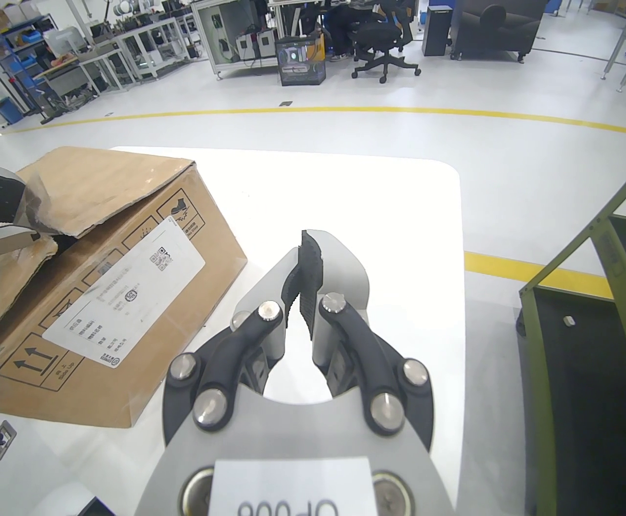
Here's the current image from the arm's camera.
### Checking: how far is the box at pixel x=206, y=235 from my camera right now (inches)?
Maybe 10.5in.

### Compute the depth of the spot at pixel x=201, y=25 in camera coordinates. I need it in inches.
Depth: 106.5in.

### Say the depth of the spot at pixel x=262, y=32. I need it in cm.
The depth is 262.9cm.

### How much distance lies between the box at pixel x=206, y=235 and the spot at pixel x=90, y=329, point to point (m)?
approx 0.132m

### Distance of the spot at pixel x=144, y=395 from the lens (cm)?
24.2cm or so.

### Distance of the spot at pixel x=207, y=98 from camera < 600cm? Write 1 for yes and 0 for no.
1

